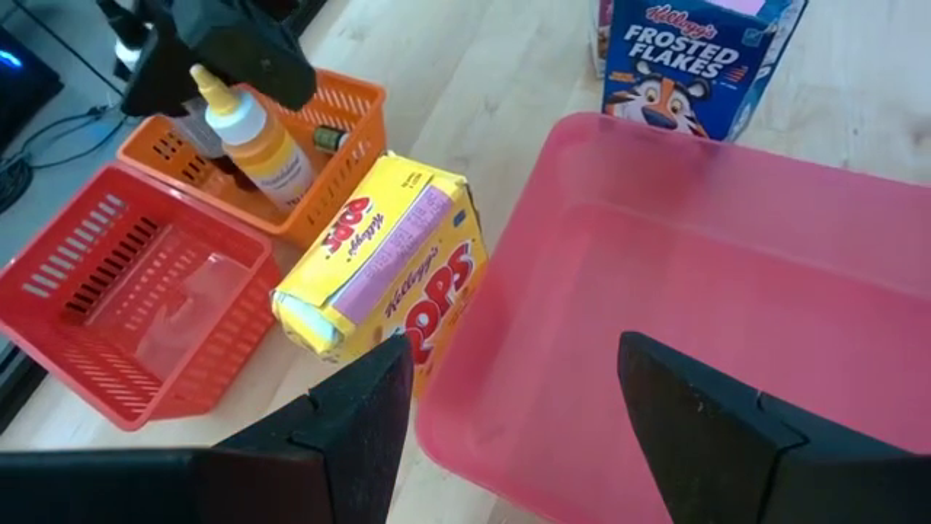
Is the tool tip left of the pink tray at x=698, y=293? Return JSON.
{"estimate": true}
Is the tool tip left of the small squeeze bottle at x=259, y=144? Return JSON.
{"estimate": false}
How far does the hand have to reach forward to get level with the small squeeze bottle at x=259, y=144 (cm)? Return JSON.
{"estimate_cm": 15.1}
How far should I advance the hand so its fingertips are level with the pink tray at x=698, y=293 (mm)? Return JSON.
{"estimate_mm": 143}
